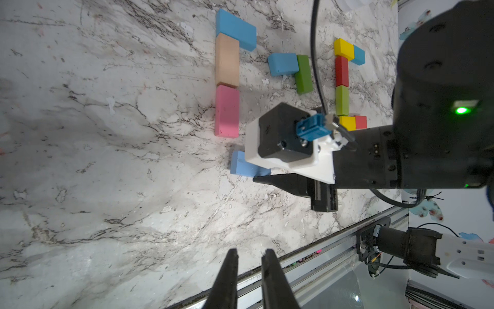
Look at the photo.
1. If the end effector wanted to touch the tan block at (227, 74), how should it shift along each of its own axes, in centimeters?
Left by 2.8 centimeters, up by 7.7 centimeters and forward by 18.5 centimeters.
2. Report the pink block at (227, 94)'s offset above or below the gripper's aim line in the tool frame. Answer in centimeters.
Up by 5.5 centimeters.
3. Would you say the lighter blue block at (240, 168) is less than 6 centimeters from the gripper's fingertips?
No.
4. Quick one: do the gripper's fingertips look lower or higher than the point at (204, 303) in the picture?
Higher.
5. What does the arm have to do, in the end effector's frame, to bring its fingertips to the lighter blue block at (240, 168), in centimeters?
Left by 1.0 centimeters, down by 2.3 centimeters and forward by 12.9 centimeters.
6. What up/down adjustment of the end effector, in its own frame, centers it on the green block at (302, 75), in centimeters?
Up by 7.1 centimeters.
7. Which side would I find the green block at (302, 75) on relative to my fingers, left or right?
Right.
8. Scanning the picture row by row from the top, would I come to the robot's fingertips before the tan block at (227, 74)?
No.
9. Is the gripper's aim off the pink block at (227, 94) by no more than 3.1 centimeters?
No.
